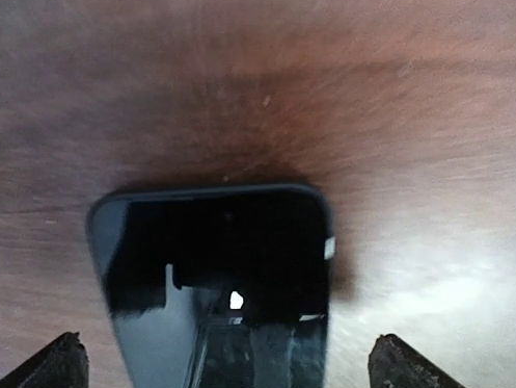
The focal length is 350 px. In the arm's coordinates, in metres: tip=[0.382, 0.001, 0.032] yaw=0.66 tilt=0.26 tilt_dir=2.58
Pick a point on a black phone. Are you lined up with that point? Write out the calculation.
Black phone: at (216, 261)
Going straight down, the gripper lands at: (233, 330)
Gap right in the picture ≈ -0.005 m
Gap up in the picture ≈ 0.026 m
Picture right, in the arm's axes = (cos(yaw), sin(yaw)) = (cos(0.66), sin(0.66)) = (0.790, 0.613)
Picture up, in the arm's axes = (-sin(yaw), cos(yaw)) = (-0.613, 0.790)
Move = gap right × picture right + gap up × picture up = -0.005 × (0.790, 0.613) + 0.026 × (-0.613, 0.790) = (-0.020, 0.017) m
New position = tip + move = (0.382, 0.001) + (-0.020, 0.017) = (0.362, 0.018) m
Length of the move = √((-0.020)² + 0.017²) = 0.026 m
Lined up (within 0.02 m)? 0.026 ≥ 0.02, so no
